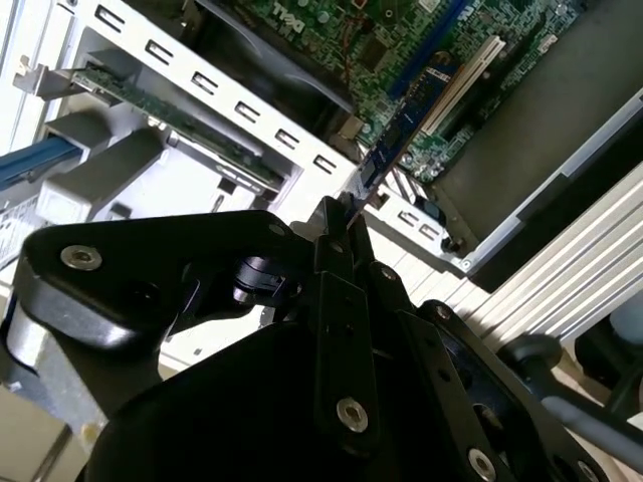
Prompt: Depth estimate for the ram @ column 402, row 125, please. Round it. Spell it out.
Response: fourteen centimetres

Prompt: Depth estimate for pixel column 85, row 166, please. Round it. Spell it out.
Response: twenty-seven centimetres

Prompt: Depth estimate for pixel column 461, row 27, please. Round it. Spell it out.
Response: thirty-one centimetres

